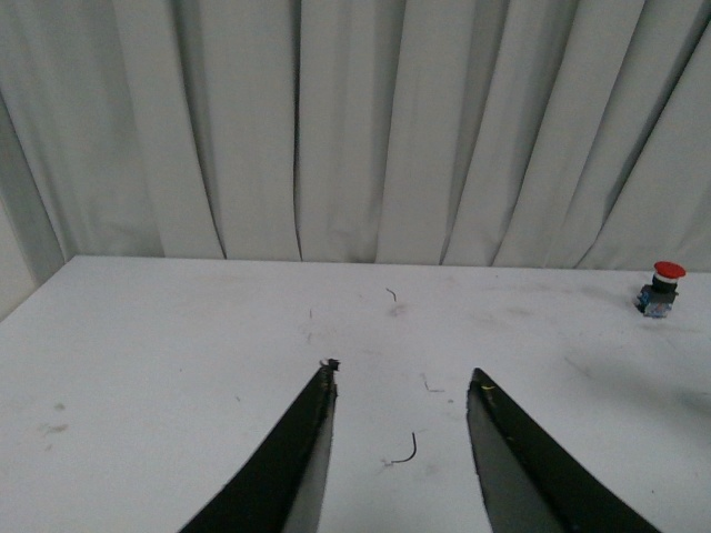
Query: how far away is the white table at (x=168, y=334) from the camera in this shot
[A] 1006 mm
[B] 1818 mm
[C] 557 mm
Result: C
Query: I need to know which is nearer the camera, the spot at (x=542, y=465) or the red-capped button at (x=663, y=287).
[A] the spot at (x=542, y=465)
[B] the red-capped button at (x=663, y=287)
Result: A
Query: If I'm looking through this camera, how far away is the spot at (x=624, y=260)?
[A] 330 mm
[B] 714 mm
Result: B
